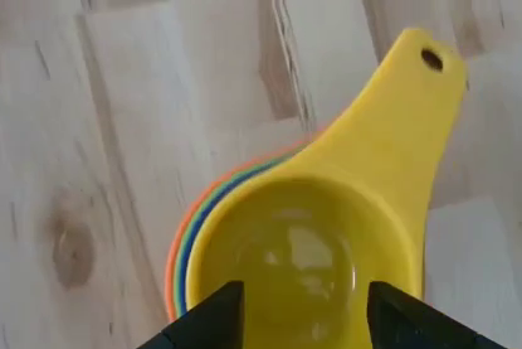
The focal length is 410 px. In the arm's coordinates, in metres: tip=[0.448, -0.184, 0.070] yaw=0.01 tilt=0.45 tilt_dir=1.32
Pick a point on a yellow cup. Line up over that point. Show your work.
Yellow cup: pixel (315, 231)
Where the gripper would land: (295, 294)
Offset right in the image: about 0.006 m
Offset up in the image: about 0.021 m
Image right, in the arm's axes = (cos(yaw), sin(yaw)) = (cos(0.01), sin(0.01)) = (1.000, 0.010)
Image up, in the arm's axes = (-sin(yaw), cos(yaw)) = (-0.010, 1.000)
Move = offset right * image right + offset up * image up = 0.006 * (1.000, 0.010) + 0.021 * (-0.010, 1.000) = (0.006, 0.021) m
New position = tip + move = (0.448, -0.184) + (0.006, 0.021) = (0.454, -0.163) m
Distance to move = sqrt(0.006^2 + 0.021^2) = 0.022 m
Already lined up (within 0.02 m)? 0.022 >= 0.02, so no
